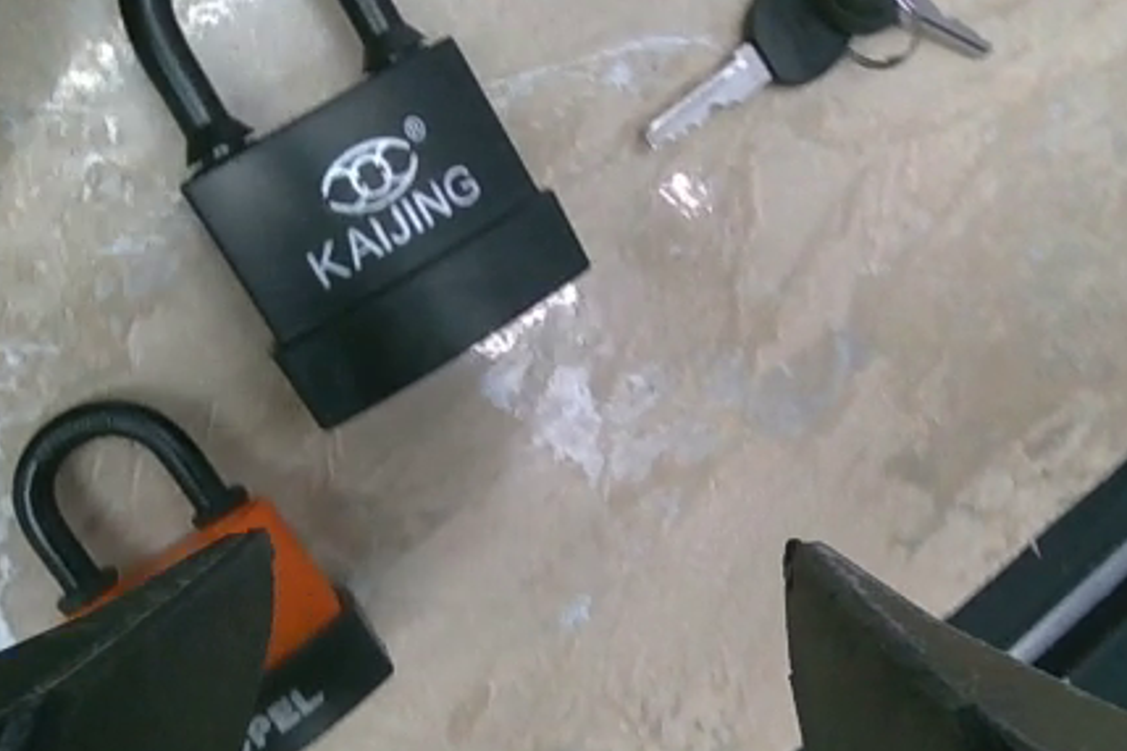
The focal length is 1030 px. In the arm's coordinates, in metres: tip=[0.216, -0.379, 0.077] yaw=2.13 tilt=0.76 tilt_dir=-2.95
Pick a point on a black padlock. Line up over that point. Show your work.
Black padlock: pixel (387, 229)
Where the gripper would land: (433, 470)
Error right in the image ≈ -0.013 m
Error up in the image ≈ 0.048 m
Image right, in the arm's axes = (cos(yaw), sin(yaw)) = (cos(2.13), sin(2.13)) = (-0.531, 0.848)
Image up, in the arm's axes = (-sin(yaw), cos(yaw)) = (-0.848, -0.531)
Move = error right × image right + error up × image up = -0.013 × (-0.531, 0.848) + 0.048 × (-0.848, -0.531) = (-0.034, -0.037) m
New position = tip + move = (0.216, -0.379) + (-0.034, -0.037) = (0.182, -0.416) m
Length of the move = √((-0.034)² + (-0.037)²) = 0.050 m
Lined up to begin with (within 0.02 m)? 0.050 ≥ 0.02, so no
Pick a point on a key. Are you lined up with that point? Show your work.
Key: pixel (789, 45)
Where the gripper would land: (433, 470)
Error right in the image ≈ 0.074 m
Error up in the image ≈ 0.087 m
Image right, in the arm's axes = (cos(yaw), sin(yaw)) = (cos(2.13), sin(2.13)) = (-0.531, 0.848)
Image up, in the arm's axes = (-sin(yaw), cos(yaw)) = (-0.848, -0.531)
Move = error right × image right + error up × image up = 0.074 × (-0.531, 0.848) + 0.087 × (-0.848, -0.531) = (-0.113, 0.017) m
New position = tip + move = (0.216, -0.379) + (-0.113, 0.017) = (0.103, -0.362) m
Length of the move = √((-0.113)² + 0.017²) = 0.114 m
Lined up (within 0.02 m)? 0.114 ≥ 0.02, so no
